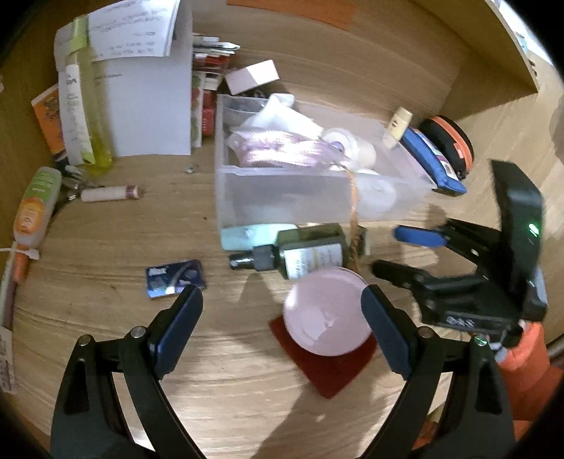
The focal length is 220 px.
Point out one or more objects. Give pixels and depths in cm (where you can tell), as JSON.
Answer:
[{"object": "round pink plastic case", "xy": [326, 311], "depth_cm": 12.7}, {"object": "clear storage box", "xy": [317, 191]}, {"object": "wooden worktop", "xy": [65, 312]}]

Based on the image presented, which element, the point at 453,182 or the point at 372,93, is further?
the point at 372,93

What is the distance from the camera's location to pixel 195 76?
0.654ft

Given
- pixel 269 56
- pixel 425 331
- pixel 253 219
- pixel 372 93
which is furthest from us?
pixel 372 93

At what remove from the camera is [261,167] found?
0.15 m

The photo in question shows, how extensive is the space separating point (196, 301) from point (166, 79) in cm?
23.2

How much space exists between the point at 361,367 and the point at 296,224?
150 millimetres

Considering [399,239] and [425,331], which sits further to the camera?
[399,239]

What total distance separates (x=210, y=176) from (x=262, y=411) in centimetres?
24.4

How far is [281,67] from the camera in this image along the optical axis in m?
0.30

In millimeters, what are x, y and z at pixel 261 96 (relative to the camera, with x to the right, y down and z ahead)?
(-31, -193, 273)

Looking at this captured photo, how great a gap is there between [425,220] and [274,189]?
26.9 centimetres

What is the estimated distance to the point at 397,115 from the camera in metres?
0.36

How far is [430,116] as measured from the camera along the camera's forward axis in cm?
39.8

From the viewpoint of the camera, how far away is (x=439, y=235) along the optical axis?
17.6 cm

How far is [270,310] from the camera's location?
16.5cm

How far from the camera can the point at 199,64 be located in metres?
0.18

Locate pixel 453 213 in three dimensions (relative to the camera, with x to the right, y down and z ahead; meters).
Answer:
(0.349, -0.033, 0.339)
